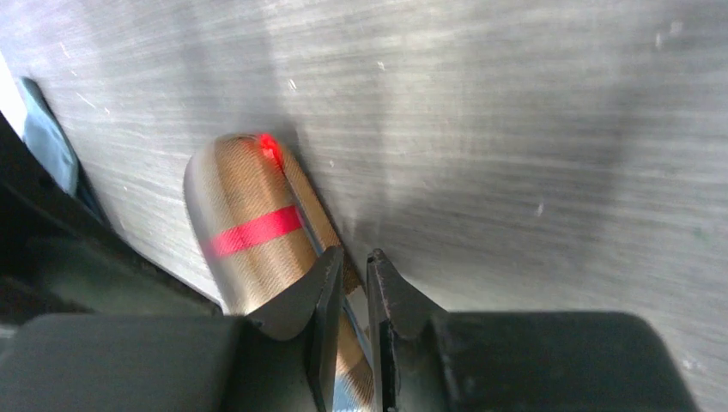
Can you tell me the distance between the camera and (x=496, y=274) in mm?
121

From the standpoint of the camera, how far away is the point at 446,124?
0.11m

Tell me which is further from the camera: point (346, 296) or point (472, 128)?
point (346, 296)

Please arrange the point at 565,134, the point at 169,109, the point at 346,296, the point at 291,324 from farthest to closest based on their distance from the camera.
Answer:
the point at 169,109
the point at 346,296
the point at 565,134
the point at 291,324

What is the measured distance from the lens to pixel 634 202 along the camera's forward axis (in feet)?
0.29

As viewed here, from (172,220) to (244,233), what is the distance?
0.18 meters

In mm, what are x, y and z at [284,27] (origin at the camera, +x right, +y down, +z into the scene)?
(-28, -69, 140)

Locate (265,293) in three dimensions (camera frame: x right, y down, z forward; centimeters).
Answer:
(-3.6, 3.2, 14.2)

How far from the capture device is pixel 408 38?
0.363 ft

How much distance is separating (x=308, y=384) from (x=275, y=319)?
0.054 ft

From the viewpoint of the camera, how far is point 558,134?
0.310 feet

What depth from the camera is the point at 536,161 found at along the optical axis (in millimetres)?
100

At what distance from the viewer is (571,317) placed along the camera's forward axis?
0.112ft

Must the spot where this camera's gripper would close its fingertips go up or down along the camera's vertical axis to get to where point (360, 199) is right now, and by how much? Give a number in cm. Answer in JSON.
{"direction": "up", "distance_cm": 2.2}

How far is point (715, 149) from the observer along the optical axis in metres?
0.08

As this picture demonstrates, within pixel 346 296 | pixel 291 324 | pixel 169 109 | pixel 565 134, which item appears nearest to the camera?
pixel 291 324

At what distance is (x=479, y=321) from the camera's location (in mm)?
34

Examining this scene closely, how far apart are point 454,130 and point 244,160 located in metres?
0.08

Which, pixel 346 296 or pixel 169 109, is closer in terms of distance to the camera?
pixel 346 296

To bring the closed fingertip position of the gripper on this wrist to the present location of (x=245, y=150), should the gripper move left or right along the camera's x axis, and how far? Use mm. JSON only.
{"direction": "left", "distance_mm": 42}

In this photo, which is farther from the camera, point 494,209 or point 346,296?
point 346,296

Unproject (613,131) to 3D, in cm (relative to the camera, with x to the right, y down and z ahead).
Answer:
(6.0, -1.9, 8.7)

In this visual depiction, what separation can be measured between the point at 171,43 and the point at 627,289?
8.86 inches

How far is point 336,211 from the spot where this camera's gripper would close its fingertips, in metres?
0.02

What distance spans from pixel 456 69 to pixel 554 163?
0.04m

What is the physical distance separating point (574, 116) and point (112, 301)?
0.16 m

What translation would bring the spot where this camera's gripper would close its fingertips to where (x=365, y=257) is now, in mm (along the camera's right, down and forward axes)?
(5, 2, 10)
